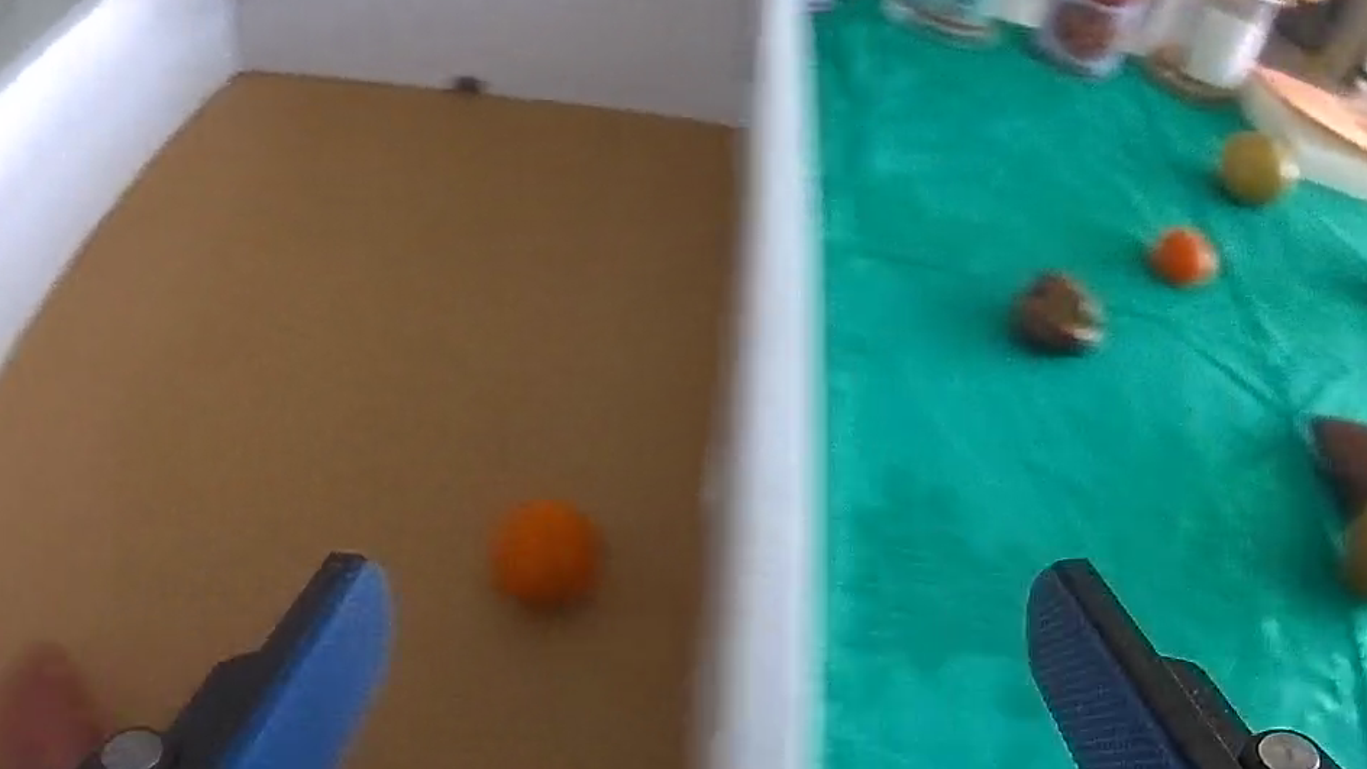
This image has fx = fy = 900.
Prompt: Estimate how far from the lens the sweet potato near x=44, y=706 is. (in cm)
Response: 19.1

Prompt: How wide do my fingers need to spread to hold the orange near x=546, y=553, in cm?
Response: 3.4

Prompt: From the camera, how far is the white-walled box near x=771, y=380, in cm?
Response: 21.2

